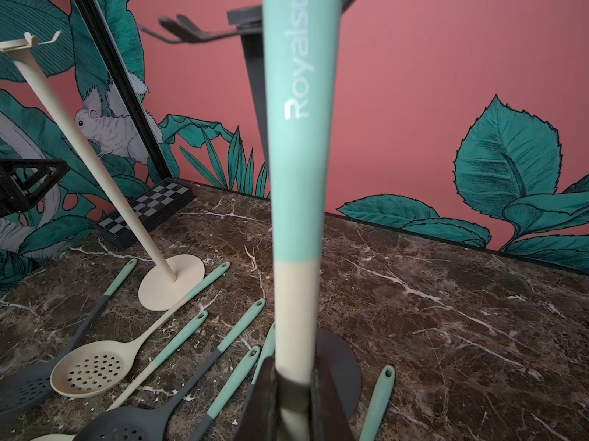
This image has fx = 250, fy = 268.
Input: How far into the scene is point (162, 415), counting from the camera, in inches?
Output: It's about 13.6 inches away.
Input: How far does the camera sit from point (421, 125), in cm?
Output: Its depth is about 48.0 centimetres.
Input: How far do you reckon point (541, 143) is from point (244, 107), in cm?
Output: Somewhere around 59.0 centimetres.
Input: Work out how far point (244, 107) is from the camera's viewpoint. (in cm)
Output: I'd estimate 62.7 centimetres.
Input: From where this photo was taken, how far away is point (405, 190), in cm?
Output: It's roughly 56.3 centimetres from the lens.
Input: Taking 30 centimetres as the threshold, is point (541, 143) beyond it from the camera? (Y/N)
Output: Y
